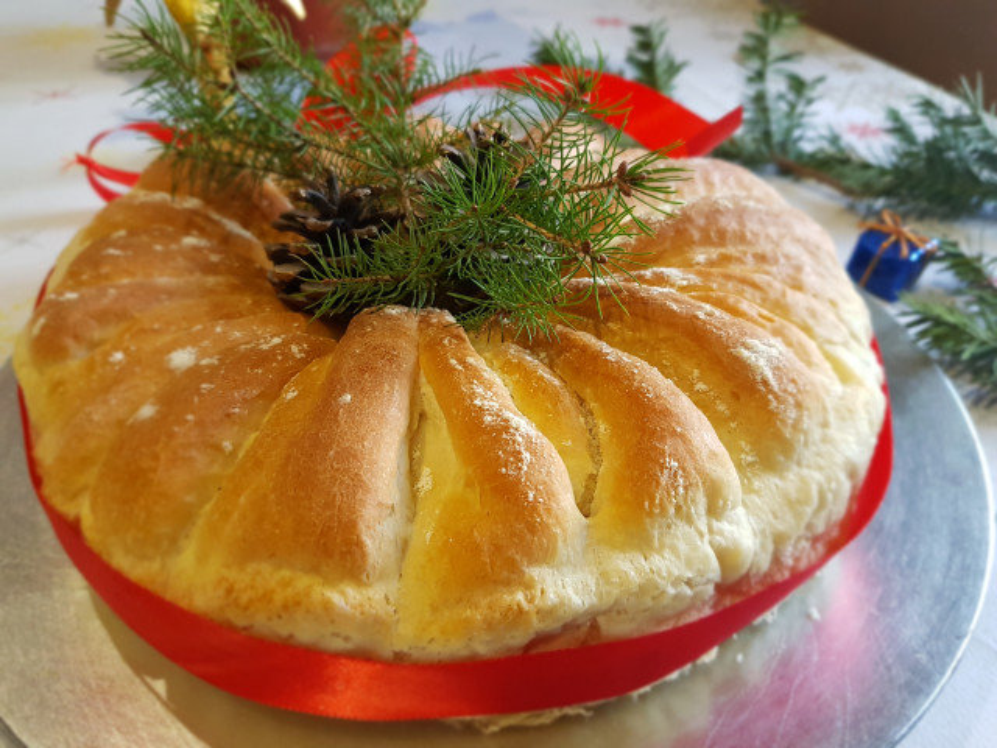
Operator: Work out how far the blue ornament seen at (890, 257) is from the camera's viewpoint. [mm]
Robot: Around 497mm.
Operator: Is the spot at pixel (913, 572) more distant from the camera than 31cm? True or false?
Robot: True
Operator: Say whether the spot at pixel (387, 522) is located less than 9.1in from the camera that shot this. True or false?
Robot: False
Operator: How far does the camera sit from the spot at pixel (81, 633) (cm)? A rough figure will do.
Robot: Depth: 35cm.
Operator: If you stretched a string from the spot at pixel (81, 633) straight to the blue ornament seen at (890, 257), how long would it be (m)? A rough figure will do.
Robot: roughly 0.31m
